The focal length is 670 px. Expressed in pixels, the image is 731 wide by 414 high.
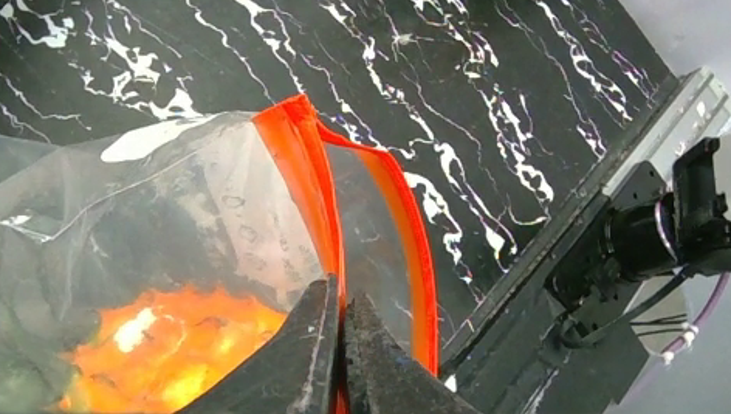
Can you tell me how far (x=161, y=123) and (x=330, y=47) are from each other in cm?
15.4

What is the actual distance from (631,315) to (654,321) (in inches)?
1.29

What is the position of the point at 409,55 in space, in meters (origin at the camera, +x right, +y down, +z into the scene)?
(0.035, -0.122, 0.544)

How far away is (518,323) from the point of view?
1.700 ft

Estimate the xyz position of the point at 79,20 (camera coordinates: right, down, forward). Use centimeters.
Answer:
(-17.7, -11.5, 41.1)

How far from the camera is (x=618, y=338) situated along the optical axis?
56.8 cm

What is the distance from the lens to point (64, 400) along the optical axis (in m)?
0.297

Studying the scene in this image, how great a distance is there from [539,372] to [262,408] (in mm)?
471

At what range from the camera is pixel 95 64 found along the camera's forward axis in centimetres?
40.7

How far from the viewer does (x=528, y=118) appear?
0.594m

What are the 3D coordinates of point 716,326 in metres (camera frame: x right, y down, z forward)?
(0.335, 0.114, 0.643)

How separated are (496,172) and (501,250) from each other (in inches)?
2.60

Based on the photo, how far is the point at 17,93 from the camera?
1.242ft

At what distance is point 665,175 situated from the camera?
669 millimetres

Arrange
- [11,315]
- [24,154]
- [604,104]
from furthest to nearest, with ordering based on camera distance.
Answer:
[604,104]
[24,154]
[11,315]

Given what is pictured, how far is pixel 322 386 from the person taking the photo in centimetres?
8.7

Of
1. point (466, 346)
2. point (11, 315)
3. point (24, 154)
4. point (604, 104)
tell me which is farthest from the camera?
point (604, 104)

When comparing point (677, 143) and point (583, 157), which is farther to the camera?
point (677, 143)

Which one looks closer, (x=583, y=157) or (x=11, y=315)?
(x=11, y=315)

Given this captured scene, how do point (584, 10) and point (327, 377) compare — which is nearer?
point (327, 377)

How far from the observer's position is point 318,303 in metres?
0.125

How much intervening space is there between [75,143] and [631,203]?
472mm

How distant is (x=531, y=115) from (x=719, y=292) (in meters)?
0.254
